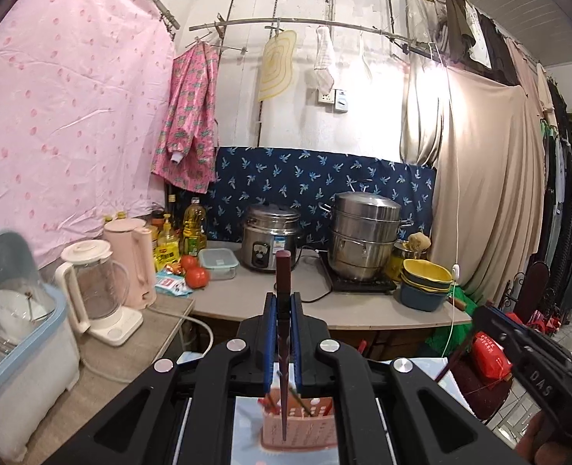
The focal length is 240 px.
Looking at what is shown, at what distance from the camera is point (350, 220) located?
0.853 m

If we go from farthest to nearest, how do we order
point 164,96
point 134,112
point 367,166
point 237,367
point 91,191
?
point 367,166 → point 164,96 → point 134,112 → point 91,191 → point 237,367

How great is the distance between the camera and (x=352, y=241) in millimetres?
855

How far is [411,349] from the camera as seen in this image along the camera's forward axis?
0.880m

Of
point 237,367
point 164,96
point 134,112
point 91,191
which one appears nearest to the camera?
point 237,367

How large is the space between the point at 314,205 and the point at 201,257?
0.611 meters

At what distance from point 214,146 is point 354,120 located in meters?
0.766

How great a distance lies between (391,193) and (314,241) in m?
0.490

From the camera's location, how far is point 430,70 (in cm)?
90.0

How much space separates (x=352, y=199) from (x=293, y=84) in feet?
2.540

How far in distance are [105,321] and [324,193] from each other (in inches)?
41.96

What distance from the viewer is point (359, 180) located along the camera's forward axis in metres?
1.152

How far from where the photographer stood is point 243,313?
705 mm

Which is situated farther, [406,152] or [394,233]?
[406,152]

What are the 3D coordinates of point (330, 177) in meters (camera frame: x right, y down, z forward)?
(0.223, -0.272, 1.151)

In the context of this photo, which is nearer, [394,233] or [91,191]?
[91,191]

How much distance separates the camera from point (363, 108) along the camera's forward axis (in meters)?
1.160

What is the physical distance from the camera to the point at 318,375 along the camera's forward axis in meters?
0.064

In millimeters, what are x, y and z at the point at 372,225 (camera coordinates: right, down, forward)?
(314, -27, 824)

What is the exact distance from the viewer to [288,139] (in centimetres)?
121.4

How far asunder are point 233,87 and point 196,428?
1.409 metres

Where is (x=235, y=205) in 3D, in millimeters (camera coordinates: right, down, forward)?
(-264, -142, 1220)

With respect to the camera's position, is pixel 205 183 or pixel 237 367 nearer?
pixel 237 367
